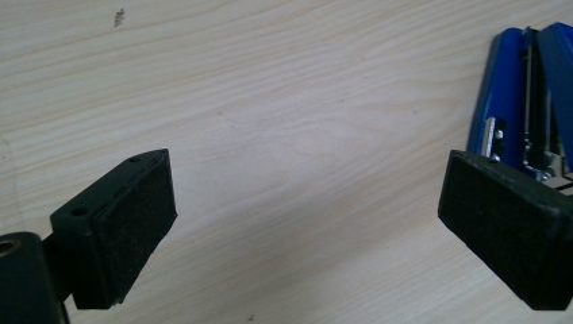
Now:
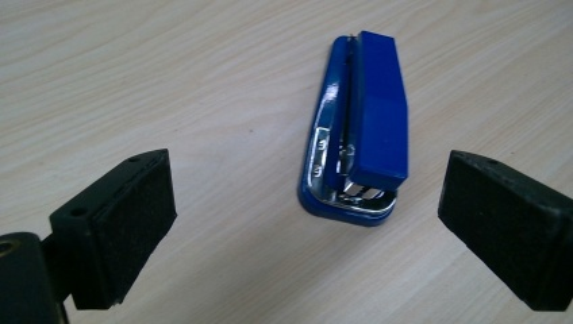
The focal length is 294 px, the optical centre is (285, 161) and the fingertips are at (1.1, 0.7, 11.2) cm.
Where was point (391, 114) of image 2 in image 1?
out of view
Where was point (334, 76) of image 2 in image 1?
[504, 67]
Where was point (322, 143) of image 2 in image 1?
[499, 133]
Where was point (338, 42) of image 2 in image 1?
[507, 34]
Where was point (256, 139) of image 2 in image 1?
[419, 121]
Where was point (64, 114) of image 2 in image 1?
[238, 70]
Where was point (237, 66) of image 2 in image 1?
[399, 46]
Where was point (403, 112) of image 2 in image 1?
out of view
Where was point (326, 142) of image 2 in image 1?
[500, 132]
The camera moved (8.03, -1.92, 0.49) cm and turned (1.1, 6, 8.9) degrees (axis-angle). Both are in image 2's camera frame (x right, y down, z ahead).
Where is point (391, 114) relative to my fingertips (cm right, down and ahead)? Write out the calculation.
In image 1: out of view, so can't triangulate
Depth by eye ~ 14.3 cm
Right of the camera = (x - centre x) * depth / focal length = (391 - 285) * 14.3 / 294 = 5.2 cm
Down from the camera = (y - centre y) * depth / focal length = (114 - 161) * 14.3 / 294 = -2.3 cm
From the fingertips = (right, down, depth) - fingertips = (5.2, -2.3, 14.3) - (1.1, 0.7, 11.2) = (4.1, -3.0, 3.1) cm
Between the fingers? no
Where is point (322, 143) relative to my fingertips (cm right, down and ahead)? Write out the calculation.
In image 1: (499, 133)
Lens distortion: small
Corrected for the turn = (499, 133) rotated by (-1.1, -6, -8.9) degrees = (449, 112)
Disparity in x = 449 - 322 = 127 px
Pixels from centre = 449 - 285 = 164 px
Depth = (focal length * move right - pixels from centre * move ahead) / disparity = (294 * 8.03 - 164 * 0.49) / 127 = (2360.82 - 80.36) / 127 = 2280.46 / 127 = 18.0 cm
Right of the camera = (x - centre x) * depth / focal length = (322 - 285) * 18.0 / 294 = 2.3 cm
Down from the camera = (y - centre y) * depth / focal length = (143 - 161) * 18.0 / 294 = -1.1 cm
From the fingertips = (right, down, depth) - fingertips = (2.3, -1.1, 18.0) - (1.1, 0.7, 11.2) = (1.2, -1.8, 6.8) cm
Between the fingers? no
